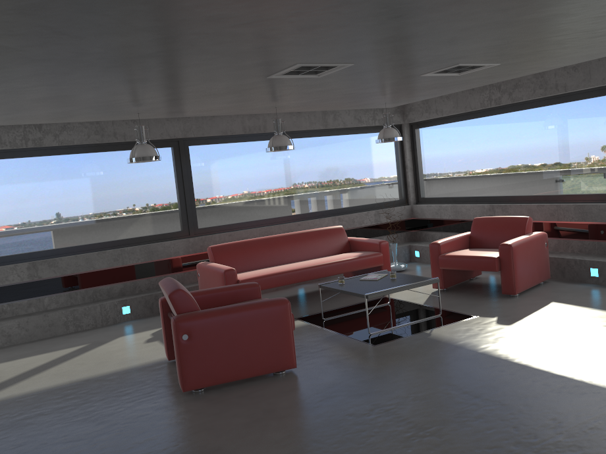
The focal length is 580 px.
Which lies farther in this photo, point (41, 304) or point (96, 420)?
point (41, 304)

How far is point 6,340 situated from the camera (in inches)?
284

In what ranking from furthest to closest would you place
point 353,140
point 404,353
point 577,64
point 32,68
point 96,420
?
point 353,140
point 577,64
point 404,353
point 96,420
point 32,68

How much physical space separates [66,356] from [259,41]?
14.6 feet

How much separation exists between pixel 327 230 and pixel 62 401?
4.86m

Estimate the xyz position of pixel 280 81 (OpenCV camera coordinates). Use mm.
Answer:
(-216, -1381, 5533)

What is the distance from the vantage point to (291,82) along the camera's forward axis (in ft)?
18.5

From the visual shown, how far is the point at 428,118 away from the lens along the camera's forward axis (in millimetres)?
10087

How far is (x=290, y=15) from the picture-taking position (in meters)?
3.25

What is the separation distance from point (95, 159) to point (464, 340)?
18.0ft

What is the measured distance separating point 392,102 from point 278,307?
4.44m

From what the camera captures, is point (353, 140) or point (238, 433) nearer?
point (238, 433)

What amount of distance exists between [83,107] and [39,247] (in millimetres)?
2796

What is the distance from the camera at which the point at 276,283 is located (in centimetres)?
752

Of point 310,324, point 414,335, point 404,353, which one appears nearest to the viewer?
point 404,353

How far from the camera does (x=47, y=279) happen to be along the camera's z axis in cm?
772

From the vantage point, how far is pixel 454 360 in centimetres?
512

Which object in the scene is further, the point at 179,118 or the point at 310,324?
the point at 179,118

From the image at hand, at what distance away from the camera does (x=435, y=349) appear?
549cm

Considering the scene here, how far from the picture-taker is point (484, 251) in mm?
7548

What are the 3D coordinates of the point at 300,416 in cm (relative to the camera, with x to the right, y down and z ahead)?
(-2, 138, 427)

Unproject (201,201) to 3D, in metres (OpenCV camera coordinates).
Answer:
(-1.56, -0.39, 8.92)

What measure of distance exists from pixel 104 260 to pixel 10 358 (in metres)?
1.87
